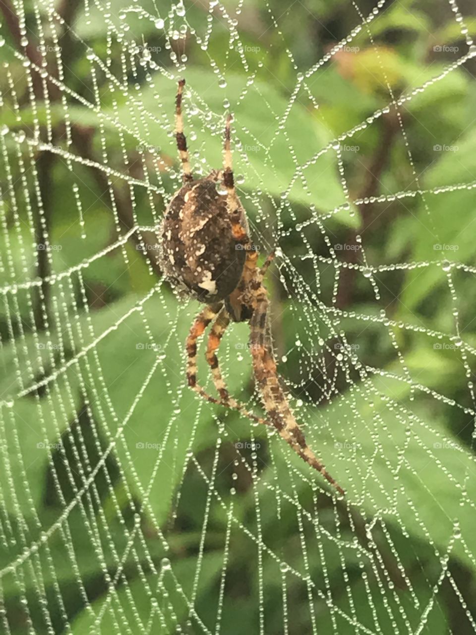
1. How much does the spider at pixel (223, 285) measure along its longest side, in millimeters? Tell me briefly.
Taking its longest dimension, the spider at pixel (223, 285) measures about 38mm.
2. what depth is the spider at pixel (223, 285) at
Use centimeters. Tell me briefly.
The range from the camera to the spider at pixel (223, 285) is 7.4cm.
